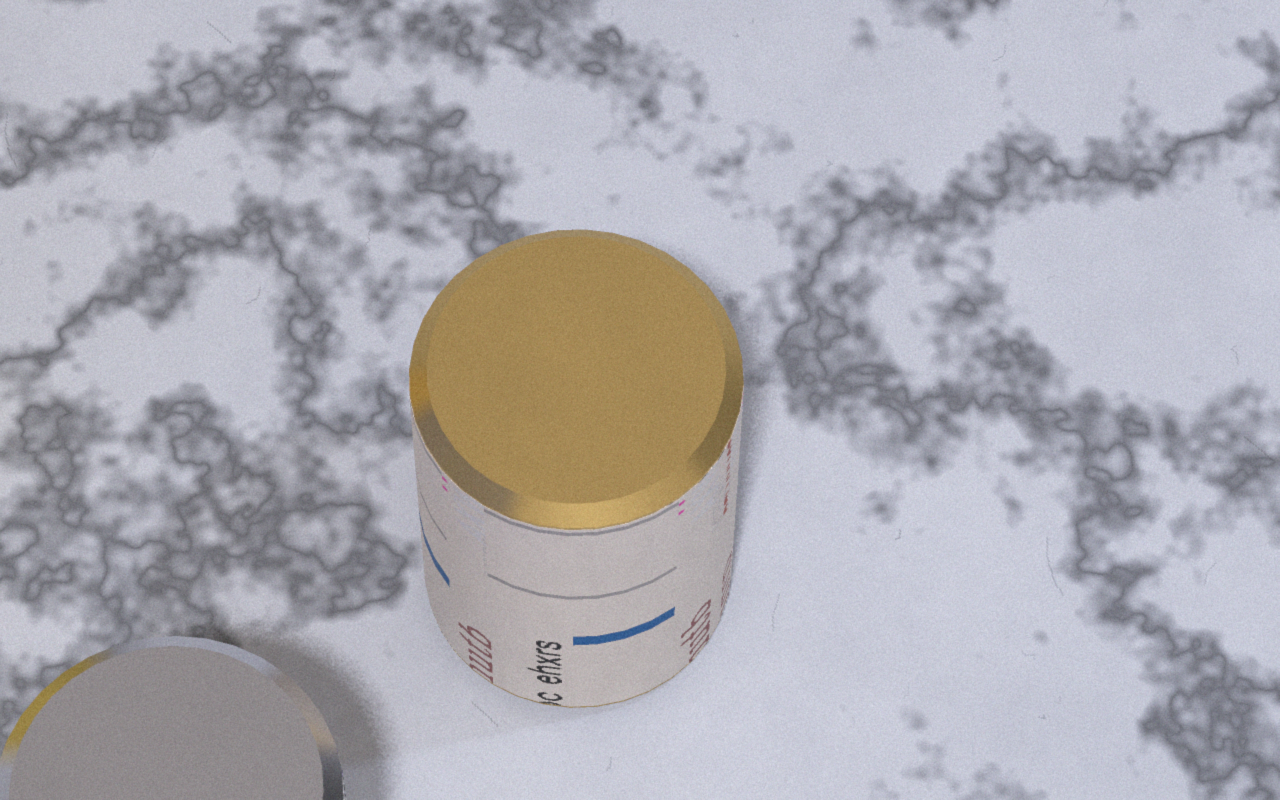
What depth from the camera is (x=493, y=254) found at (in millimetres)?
988

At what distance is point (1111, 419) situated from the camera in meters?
1.091

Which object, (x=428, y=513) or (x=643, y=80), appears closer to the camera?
(x=428, y=513)

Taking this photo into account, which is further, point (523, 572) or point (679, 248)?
point (679, 248)

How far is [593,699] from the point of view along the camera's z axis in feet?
3.436

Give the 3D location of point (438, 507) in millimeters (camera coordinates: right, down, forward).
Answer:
(-45, 24, 990)

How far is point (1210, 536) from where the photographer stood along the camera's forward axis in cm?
107.7

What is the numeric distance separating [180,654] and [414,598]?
0.134 m

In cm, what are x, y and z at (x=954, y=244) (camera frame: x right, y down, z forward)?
(7.9, -3.9, 111.3)

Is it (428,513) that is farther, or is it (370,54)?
(370,54)

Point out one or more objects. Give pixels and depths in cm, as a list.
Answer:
- can (576, 465): 96.2 cm

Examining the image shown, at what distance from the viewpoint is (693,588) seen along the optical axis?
1017mm

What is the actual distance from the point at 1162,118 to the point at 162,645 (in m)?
0.325

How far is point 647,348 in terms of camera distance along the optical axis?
3.200 ft

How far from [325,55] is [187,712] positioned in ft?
0.830

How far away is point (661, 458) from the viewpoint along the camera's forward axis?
0.963 meters

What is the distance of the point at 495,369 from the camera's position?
3.191 ft

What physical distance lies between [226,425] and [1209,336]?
0.804 ft
